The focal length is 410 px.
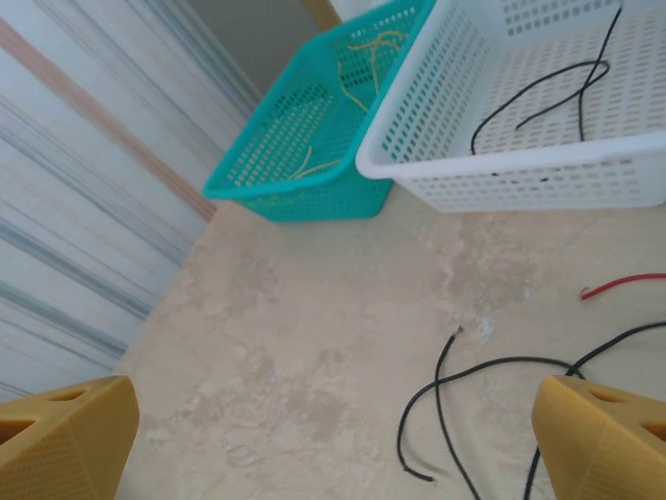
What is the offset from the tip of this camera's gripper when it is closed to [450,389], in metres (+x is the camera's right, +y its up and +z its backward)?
(0.092, -0.076, -0.222)

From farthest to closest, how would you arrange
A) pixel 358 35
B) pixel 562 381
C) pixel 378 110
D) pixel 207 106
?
pixel 207 106 > pixel 358 35 > pixel 378 110 > pixel 562 381

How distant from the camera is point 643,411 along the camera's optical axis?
0.239 ft

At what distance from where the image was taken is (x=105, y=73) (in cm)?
67.6

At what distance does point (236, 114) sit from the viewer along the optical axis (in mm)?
862

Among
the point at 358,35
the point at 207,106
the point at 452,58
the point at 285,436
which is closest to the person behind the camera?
the point at 285,436

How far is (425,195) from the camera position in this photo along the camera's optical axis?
38.8 cm

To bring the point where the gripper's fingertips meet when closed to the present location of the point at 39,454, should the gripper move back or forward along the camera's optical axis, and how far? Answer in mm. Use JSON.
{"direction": "back", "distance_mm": 28}

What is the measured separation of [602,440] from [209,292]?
57.8cm

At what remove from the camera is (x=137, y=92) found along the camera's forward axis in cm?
71.4

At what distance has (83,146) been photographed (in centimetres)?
65.4

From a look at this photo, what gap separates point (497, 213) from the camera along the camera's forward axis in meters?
0.388

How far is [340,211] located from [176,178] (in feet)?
1.385

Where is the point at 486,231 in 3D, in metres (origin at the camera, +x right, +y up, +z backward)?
(0.146, 0.015, -0.384)

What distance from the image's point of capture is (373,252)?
1.488 feet

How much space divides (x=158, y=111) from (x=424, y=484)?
722 mm

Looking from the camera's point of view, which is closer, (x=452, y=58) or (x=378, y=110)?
(x=378, y=110)

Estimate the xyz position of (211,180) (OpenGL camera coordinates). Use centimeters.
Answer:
(-16.4, 9.2, -56.4)

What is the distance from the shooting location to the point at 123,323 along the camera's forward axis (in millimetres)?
700

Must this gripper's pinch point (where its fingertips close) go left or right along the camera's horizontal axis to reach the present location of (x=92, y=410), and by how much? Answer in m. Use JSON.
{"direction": "left", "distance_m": 0.047}

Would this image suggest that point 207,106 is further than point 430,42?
Yes

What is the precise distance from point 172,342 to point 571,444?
0.577 metres

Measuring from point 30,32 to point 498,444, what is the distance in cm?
78.5

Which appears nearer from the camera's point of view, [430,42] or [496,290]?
[496,290]

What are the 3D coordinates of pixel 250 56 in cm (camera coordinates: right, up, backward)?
(-16.1, 38.2, -81.9)

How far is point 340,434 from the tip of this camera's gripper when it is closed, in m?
0.282

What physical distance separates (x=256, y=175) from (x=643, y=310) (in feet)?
1.595
